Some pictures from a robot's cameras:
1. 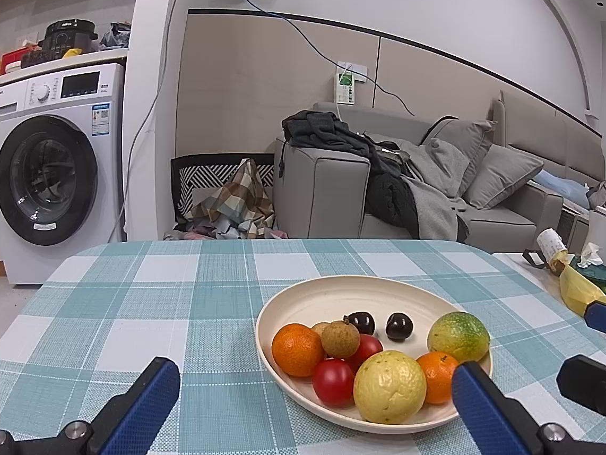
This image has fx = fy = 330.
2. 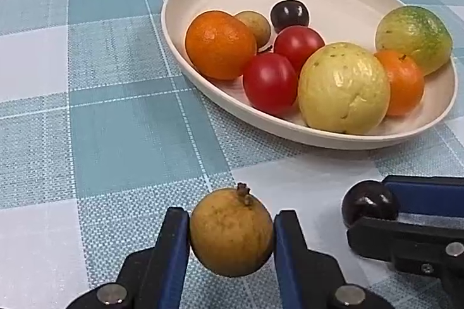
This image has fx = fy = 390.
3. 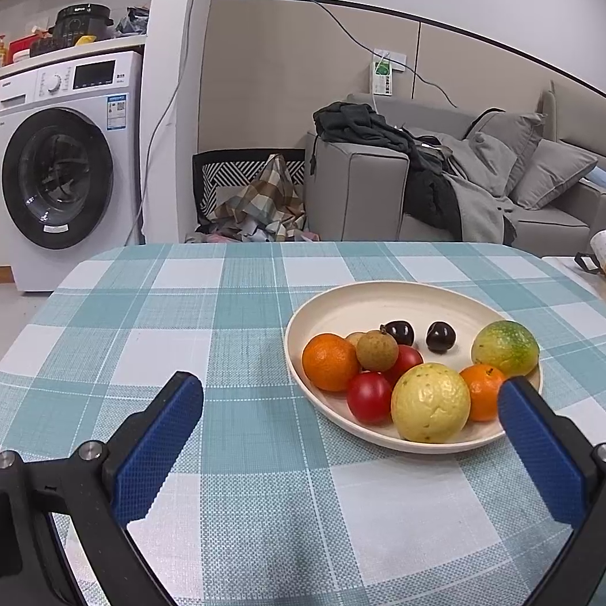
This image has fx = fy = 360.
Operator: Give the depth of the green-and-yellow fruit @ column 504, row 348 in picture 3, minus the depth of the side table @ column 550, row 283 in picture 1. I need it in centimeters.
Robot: -44.0 centimeters
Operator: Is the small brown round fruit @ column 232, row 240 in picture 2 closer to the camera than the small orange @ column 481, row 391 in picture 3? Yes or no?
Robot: yes
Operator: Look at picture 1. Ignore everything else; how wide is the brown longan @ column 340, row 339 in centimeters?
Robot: approximately 2.8 centimeters
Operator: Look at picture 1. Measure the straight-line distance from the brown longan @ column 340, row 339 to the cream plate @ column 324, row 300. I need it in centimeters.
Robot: approximately 11.2 centimeters
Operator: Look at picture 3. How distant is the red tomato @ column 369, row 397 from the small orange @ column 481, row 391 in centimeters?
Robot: approximately 7.2 centimeters
